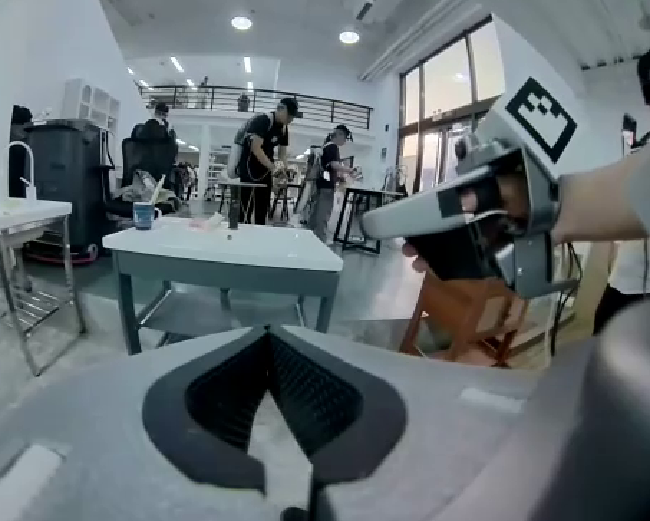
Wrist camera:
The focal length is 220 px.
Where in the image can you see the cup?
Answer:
(147, 216)
